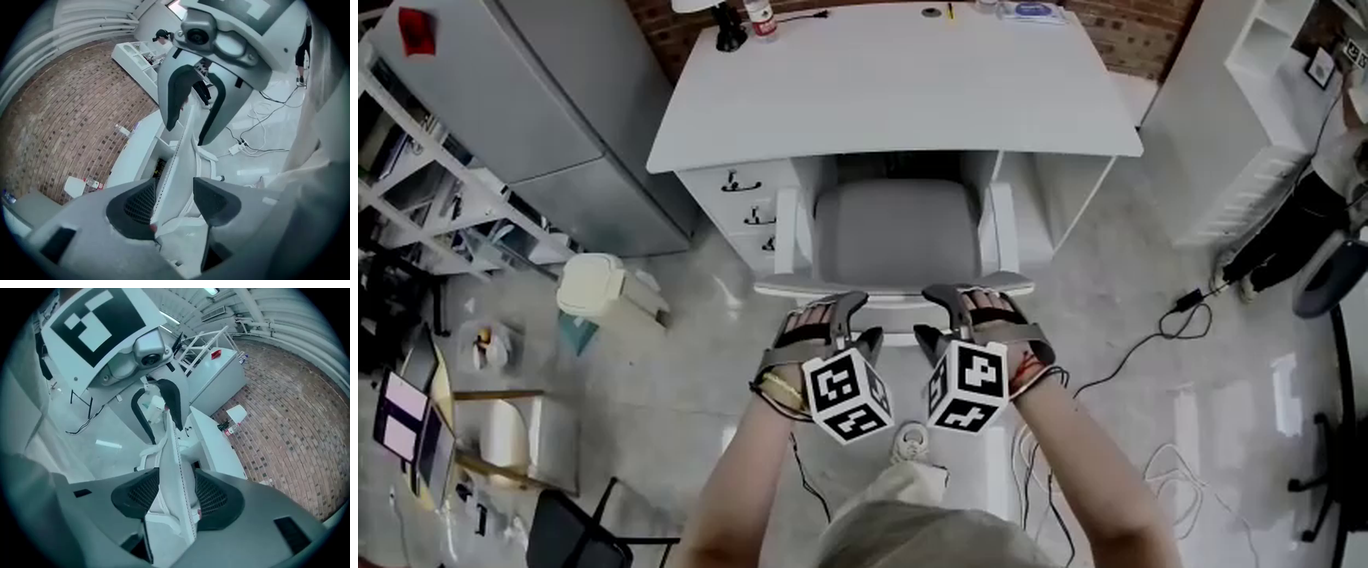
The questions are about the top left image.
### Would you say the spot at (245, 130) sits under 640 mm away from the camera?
no

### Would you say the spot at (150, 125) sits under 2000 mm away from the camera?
yes

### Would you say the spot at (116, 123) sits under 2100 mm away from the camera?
yes

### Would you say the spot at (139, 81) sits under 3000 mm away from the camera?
yes

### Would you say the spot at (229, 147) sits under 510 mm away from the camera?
no

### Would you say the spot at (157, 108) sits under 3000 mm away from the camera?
yes

